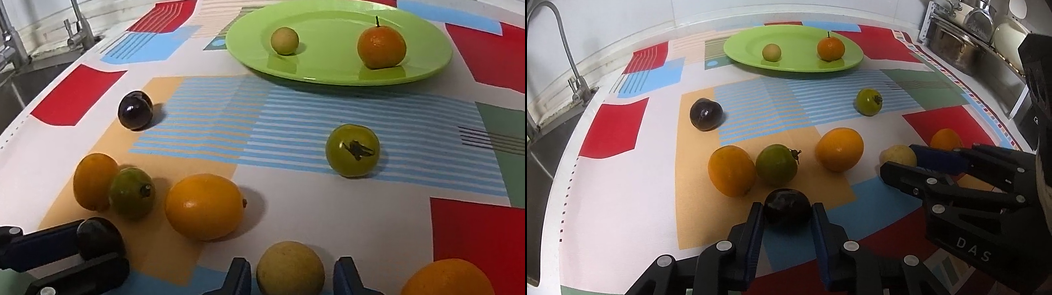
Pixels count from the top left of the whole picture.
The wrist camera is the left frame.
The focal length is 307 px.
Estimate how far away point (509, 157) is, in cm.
17.4
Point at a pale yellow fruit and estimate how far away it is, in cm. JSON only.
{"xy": [290, 274], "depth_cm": 11.0}
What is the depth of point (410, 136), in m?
0.189
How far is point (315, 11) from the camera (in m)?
0.321
